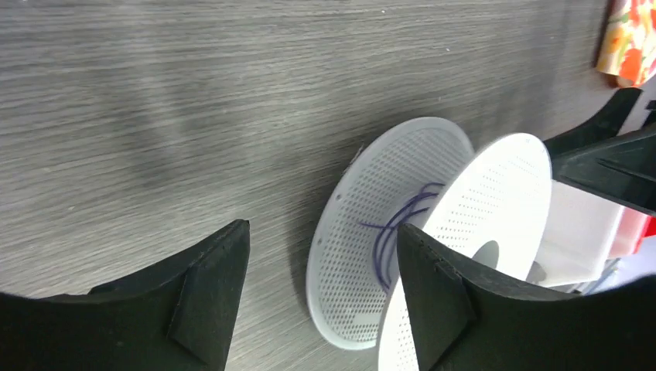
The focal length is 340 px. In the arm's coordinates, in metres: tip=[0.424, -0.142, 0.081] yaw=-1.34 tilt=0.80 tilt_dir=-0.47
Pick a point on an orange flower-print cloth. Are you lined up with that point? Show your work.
Orange flower-print cloth: at (627, 56)
Where the gripper would land if it went straight down: (265, 192)
Error right in the picture ≈ 0.419 m
Error up in the picture ≈ 0.094 m
Picture right, in the arm's axes = (cos(yaw), sin(yaw)) = (cos(-1.34), sin(-1.34)) = (0.229, -0.973)
Picture up, in the arm's axes = (-sin(yaw), cos(yaw)) = (0.973, 0.229)
Move = error right × picture right + error up × picture up = 0.419 × (0.229, -0.973) + 0.094 × (0.973, 0.229) = (0.187, -0.386) m
Target = tip + move = (0.424, -0.142) + (0.187, -0.386) = (0.611, -0.528) m
Length of the move = √(0.187² + (-0.386)²) = 0.429 m
Lined up (within 0.02 m)? 0.429 ≥ 0.02, so no
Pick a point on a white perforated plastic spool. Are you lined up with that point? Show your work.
White perforated plastic spool: at (420, 154)
Where the gripper would land if it went straight down: (265, 192)
Error right in the picture ≈ 0.124 m
Error up in the picture ≈ 0.011 m
Picture right, in the arm's axes = (cos(yaw), sin(yaw)) = (cos(-1.34), sin(-1.34)) = (0.229, -0.973)
Picture up, in the arm's axes = (-sin(yaw), cos(yaw)) = (0.973, 0.229)
Move = error right × picture right + error up × picture up = 0.124 × (0.229, -0.973) + 0.011 × (0.973, 0.229) = (0.039, -0.118) m
Target = tip + move = (0.424, -0.142) + (0.039, -0.118) = (0.463, -0.260) m
Length of the move = √(0.039² + (-0.118)²) = 0.124 m
Lined up (within 0.02 m)? 0.124 ≥ 0.02, so no
